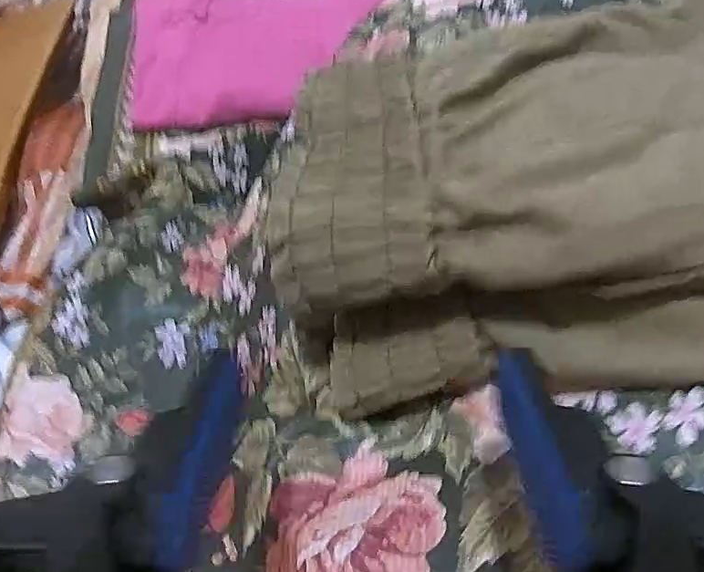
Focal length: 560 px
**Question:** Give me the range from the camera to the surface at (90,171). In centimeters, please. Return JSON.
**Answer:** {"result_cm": 37.1}

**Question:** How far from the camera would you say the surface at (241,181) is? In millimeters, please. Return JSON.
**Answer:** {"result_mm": 380}

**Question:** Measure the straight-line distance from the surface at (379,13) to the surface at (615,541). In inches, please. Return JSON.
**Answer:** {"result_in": 14.0}

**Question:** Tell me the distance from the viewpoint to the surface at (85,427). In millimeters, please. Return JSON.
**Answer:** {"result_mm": 262}

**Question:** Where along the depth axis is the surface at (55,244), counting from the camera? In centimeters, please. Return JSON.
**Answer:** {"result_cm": 44.3}

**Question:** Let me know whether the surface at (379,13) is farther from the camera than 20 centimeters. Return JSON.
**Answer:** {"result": true}

